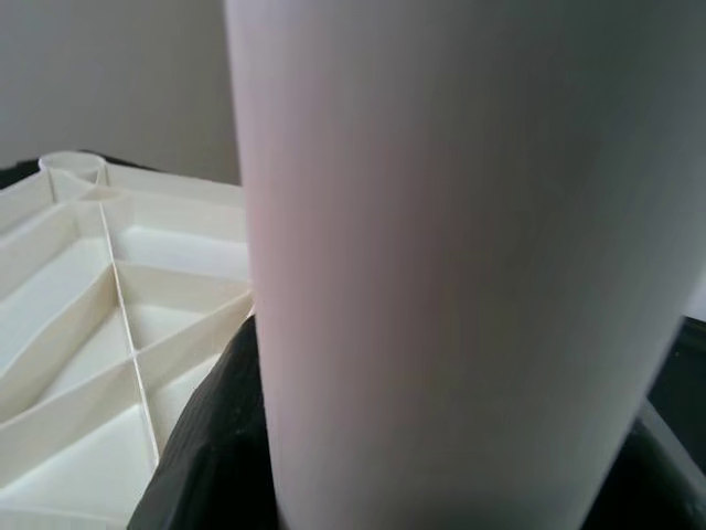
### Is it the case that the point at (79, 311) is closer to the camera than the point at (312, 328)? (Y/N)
N

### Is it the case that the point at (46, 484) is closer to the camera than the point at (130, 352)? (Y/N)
Y

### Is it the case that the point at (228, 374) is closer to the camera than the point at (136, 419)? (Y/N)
Y

